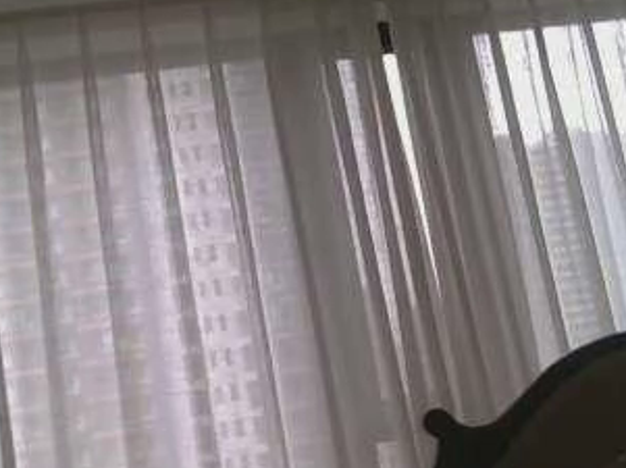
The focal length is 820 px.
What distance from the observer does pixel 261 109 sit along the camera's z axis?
101.07 inches

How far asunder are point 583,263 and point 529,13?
851 millimetres

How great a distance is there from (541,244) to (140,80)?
1352 mm

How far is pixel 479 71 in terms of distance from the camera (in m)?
2.733

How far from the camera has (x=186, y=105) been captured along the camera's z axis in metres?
2.534

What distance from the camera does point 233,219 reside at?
2470 mm

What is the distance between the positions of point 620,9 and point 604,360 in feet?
4.763

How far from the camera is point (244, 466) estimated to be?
7.538ft

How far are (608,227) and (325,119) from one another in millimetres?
967

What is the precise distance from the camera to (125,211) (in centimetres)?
242.6

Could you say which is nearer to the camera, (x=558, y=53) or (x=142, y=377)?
(x=142, y=377)

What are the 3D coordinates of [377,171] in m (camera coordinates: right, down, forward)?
(0.197, -0.193, 2.588)

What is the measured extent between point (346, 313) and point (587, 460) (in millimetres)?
880

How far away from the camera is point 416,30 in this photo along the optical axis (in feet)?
8.978

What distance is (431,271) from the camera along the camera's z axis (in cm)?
253.4

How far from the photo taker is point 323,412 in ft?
7.778

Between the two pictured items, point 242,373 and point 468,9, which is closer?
point 242,373

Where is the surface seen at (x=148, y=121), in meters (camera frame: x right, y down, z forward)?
(-0.504, -0.342, 2.504)

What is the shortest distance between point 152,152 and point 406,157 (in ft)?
2.591

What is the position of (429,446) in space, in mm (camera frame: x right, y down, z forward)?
(341, 623, 2381)
